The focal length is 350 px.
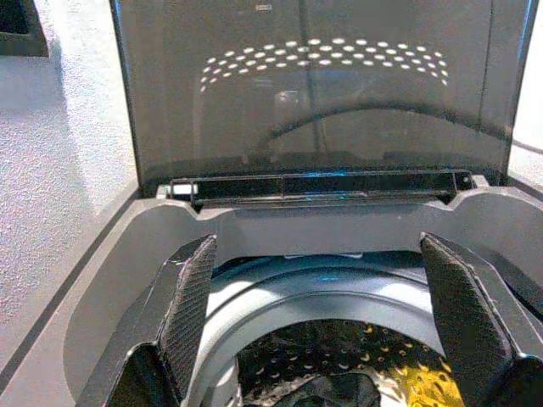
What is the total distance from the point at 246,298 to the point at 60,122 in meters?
0.371

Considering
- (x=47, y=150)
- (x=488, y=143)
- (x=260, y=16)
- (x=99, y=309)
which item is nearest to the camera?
(x=99, y=309)

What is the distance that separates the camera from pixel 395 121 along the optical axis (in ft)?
1.274

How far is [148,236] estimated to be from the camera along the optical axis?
34.0 cm

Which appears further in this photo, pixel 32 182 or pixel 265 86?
pixel 32 182

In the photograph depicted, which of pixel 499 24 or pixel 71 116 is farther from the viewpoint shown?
pixel 71 116

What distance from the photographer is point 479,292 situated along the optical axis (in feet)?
0.250

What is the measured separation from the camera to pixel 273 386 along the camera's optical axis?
581 mm

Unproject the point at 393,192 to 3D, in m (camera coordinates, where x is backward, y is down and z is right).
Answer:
(-0.394, -0.012, 0.137)

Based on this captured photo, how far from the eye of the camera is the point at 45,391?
17.6cm

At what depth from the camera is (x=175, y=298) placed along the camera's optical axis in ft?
0.250

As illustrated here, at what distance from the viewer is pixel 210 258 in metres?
0.104

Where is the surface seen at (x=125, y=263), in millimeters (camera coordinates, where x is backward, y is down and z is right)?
(-299, 53, -128)

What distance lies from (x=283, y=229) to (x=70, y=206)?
1.129 feet

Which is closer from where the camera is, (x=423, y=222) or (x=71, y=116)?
(x=423, y=222)

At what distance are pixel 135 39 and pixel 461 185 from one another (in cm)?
38.4

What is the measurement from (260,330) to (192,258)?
426mm

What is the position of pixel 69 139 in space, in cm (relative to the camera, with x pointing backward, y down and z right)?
(-52.5, -9.7, -31.1)

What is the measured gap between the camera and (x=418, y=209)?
38.8 cm

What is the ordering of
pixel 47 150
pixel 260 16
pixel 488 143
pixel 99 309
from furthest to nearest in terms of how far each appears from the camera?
1. pixel 47 150
2. pixel 488 143
3. pixel 260 16
4. pixel 99 309

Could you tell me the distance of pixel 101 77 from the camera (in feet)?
1.686

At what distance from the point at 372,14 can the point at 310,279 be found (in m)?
0.327

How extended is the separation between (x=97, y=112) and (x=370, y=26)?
41.5 centimetres
